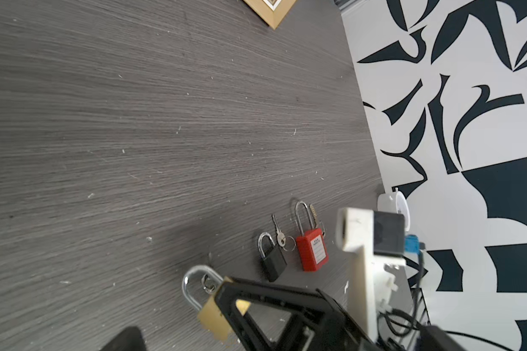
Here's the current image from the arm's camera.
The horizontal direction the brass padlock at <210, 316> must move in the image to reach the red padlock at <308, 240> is right.
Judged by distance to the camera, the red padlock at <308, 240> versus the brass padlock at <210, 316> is farther.
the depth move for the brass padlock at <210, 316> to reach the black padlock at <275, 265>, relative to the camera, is farther
